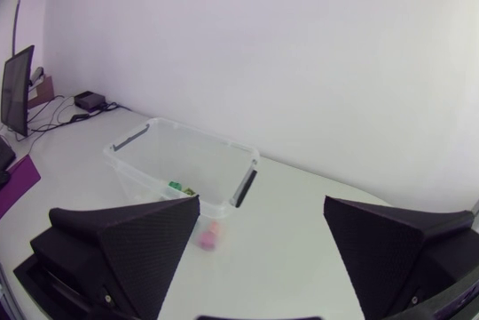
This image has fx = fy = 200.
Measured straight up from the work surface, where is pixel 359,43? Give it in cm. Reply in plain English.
It's 45.7 cm up.
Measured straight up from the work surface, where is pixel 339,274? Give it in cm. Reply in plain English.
It's 0.0 cm up.
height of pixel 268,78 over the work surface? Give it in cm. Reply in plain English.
It's 26.9 cm up.
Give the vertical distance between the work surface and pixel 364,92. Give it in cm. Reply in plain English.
Its height is 32.0 cm.
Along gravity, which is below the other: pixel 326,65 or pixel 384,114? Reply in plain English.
It's pixel 384,114.
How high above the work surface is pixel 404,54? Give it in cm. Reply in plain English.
Its height is 48.1 cm.
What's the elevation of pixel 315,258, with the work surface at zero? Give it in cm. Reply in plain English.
It's 0.0 cm up.
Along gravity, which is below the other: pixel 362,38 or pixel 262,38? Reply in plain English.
Pixel 262,38 is lower.
